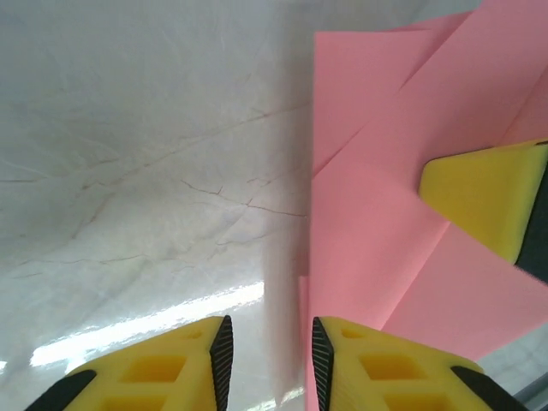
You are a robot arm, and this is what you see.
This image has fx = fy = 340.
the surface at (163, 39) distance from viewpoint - 123 mm.
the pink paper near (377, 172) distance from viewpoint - 156 mm.
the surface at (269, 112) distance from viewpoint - 147 mm.
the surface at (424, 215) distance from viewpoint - 167 mm.
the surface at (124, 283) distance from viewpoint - 132 mm.
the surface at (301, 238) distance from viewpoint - 166 mm.
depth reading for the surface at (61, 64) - 110 mm.
